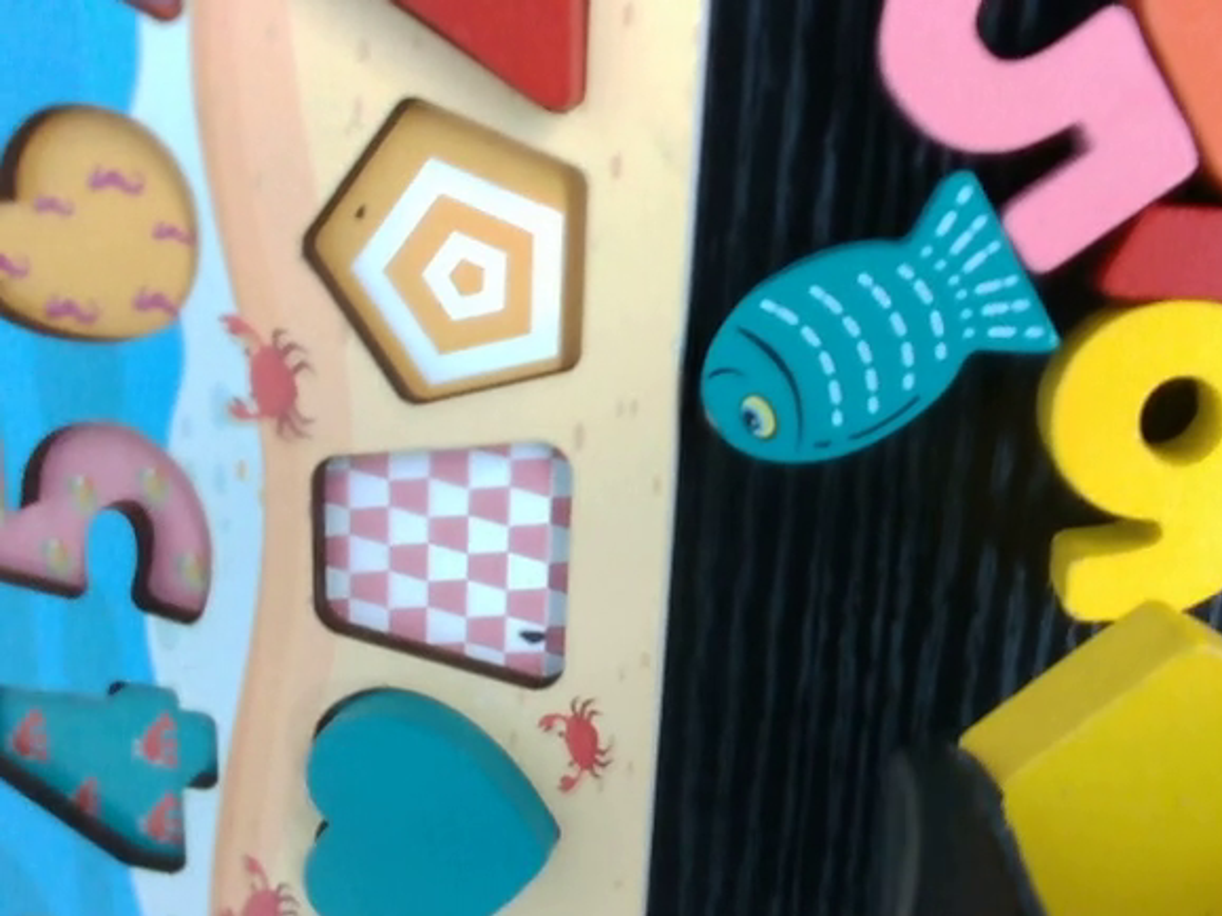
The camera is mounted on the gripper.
Query: If the image is given a quarter turn clockwise, would the teal fish end up above or below the teal heart?
Result: below
Query: Counting sideways only, which of the teal fish or the teal heart sits farther from the right side of the frame?
Result: the teal heart
